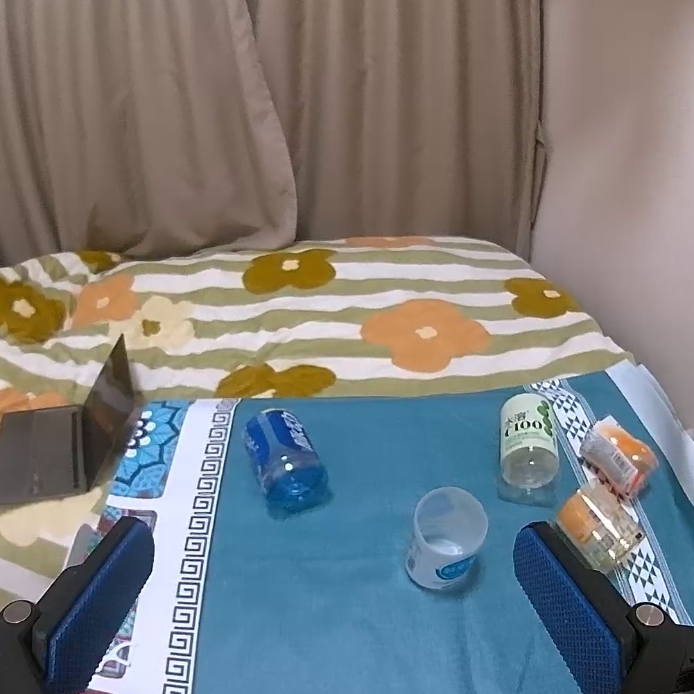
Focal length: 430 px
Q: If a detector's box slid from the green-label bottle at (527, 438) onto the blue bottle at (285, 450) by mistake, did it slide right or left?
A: left
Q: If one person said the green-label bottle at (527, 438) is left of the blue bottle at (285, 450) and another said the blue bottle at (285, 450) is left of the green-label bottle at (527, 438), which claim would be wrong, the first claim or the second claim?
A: the first claim
